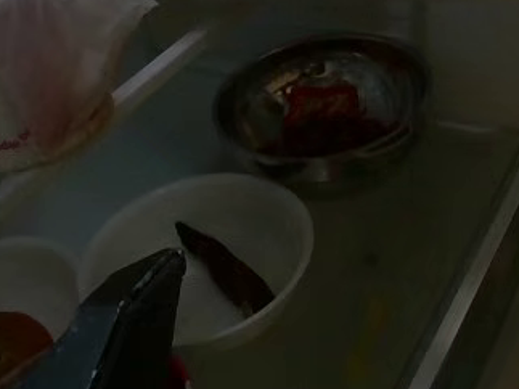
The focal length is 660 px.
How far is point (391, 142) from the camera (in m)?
0.503
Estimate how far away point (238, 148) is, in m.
0.500
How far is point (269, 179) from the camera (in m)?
0.508
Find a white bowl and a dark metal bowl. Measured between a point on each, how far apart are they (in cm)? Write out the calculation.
White bowl: at (248, 212), depth: about 49.4 cm
Dark metal bowl: at (388, 76), depth: about 55.4 cm
Difference across the image: about 15.8 cm
Depth difference = 55.4 - 49.4 = 6.0 cm
Straight-line distance = sqrt(difference across the image^2 + depth difference^2) = sqrt(15.8^2 + 6.0^2) = 16.9 cm
